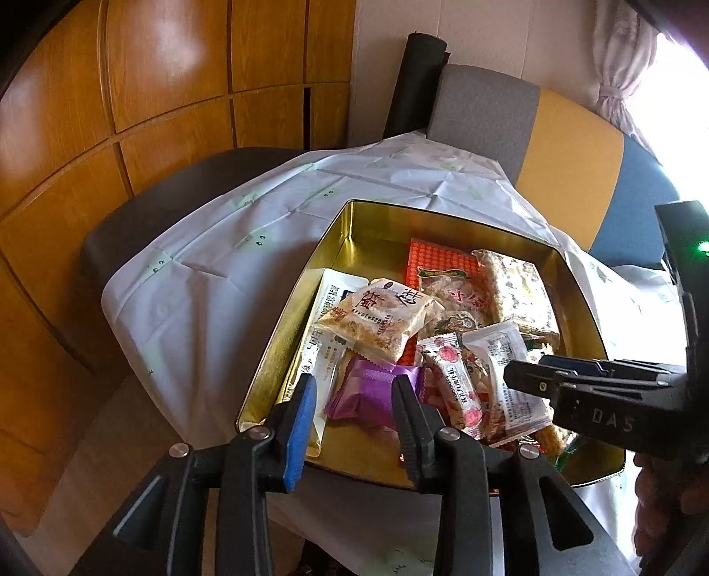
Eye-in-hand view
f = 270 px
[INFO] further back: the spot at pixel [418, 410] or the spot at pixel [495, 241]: the spot at pixel [495, 241]
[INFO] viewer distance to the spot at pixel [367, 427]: 17.8cm
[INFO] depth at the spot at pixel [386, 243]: 32.0cm
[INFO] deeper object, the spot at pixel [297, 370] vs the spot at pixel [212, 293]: the spot at pixel [212, 293]
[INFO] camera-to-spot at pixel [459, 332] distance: 21.3cm
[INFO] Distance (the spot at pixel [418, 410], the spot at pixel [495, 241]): 27.4cm
